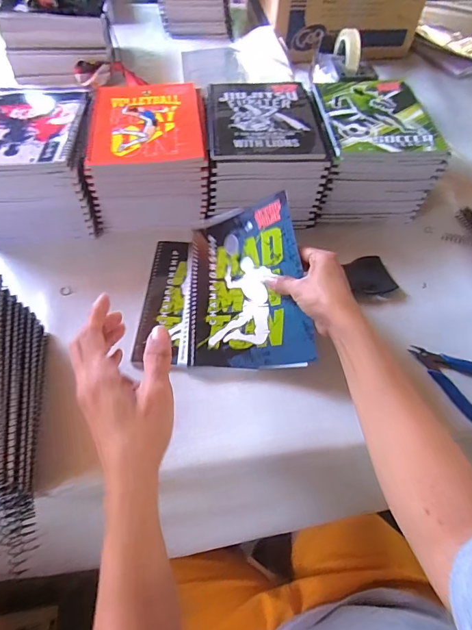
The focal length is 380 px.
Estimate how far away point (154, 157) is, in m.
0.524
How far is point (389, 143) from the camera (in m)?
0.549
